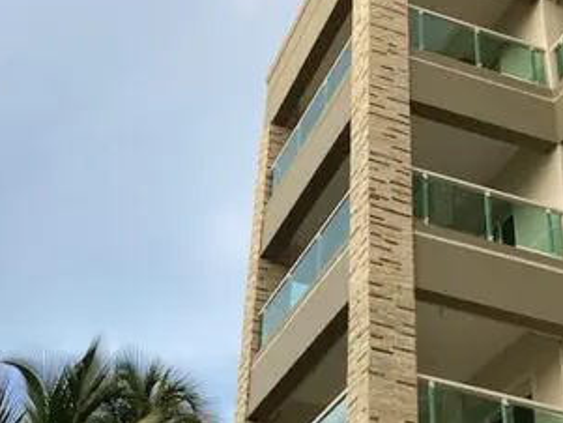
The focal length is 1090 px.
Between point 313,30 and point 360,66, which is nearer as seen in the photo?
point 360,66

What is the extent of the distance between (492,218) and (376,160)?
1.74 meters

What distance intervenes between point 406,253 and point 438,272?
485 millimetres

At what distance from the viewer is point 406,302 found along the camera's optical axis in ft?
43.5

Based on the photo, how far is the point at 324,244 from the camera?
1555cm

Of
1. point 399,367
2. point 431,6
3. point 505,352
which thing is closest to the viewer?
point 399,367

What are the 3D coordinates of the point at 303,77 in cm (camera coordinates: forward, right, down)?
(2057, 42, -252)

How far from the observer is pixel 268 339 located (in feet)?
55.7

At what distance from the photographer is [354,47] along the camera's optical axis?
652 inches

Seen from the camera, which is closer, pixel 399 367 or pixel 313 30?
pixel 399 367

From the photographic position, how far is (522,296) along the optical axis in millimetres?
13909

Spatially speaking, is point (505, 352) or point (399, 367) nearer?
point (399, 367)

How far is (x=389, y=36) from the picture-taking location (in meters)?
16.3

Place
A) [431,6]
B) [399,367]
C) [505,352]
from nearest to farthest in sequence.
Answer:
[399,367]
[505,352]
[431,6]

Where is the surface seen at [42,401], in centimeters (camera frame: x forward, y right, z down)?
(1457, -321, 254)

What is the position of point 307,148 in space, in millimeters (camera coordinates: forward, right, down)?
(18033, 431, -1034)

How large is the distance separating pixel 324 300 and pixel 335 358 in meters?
1.16

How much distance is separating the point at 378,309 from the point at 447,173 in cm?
520

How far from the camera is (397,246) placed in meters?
13.7

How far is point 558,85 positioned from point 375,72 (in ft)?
10.4

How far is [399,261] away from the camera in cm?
1356

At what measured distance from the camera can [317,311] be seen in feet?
49.7

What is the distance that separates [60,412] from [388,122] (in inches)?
233
